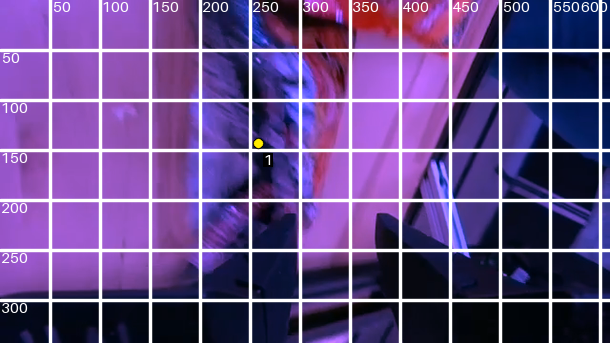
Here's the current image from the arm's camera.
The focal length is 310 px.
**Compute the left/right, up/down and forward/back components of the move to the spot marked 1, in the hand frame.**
3.8 cm left, then 1.2 cm up, then 7.4 cm forward

